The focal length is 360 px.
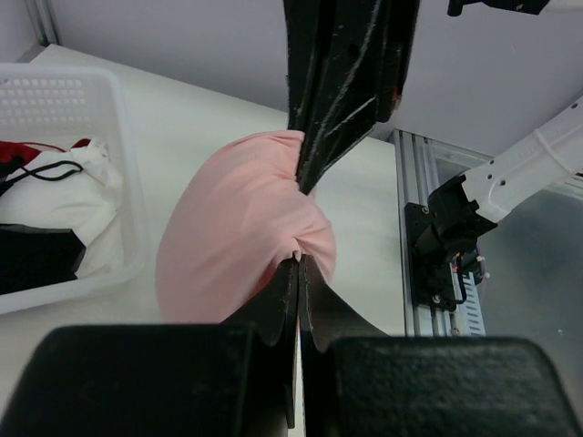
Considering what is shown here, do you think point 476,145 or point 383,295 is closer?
point 383,295

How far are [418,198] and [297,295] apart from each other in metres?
0.62

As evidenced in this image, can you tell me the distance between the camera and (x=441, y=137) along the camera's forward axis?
30.93 inches

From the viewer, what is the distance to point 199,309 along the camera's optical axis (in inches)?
6.72

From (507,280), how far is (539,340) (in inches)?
4.10

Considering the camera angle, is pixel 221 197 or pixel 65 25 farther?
pixel 65 25

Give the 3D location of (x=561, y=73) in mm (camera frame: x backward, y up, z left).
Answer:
(-640, 265, -482)

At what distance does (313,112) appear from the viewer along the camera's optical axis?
0.612ft

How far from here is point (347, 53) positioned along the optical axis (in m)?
0.17

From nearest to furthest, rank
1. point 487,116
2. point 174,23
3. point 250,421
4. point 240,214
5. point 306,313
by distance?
point 250,421
point 306,313
point 240,214
point 174,23
point 487,116

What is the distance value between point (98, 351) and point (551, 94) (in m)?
0.85

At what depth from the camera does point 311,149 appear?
189mm

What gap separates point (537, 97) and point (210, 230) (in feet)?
2.52

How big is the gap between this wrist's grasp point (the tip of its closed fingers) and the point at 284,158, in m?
0.06

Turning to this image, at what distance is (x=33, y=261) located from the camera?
363 millimetres

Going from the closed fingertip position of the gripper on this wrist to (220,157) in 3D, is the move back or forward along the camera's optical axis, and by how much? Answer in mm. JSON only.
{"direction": "forward", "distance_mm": 36}

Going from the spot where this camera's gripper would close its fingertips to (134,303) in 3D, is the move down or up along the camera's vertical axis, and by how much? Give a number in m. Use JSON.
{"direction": "down", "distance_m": 0.085}

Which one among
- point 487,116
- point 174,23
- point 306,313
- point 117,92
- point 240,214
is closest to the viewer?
point 306,313

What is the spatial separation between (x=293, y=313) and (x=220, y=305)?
8.1 centimetres

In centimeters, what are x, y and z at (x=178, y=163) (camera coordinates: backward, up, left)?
(-58.2, 9.1, 19.4)

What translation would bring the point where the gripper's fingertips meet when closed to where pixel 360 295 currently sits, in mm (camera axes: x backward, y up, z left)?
(-376, -94, -94)

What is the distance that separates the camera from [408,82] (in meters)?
0.69

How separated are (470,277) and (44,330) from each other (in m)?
0.61

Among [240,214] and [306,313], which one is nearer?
[306,313]

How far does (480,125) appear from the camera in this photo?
749 mm

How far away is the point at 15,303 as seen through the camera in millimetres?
310

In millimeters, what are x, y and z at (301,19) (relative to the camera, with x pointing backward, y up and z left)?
(-177, 100, -3)
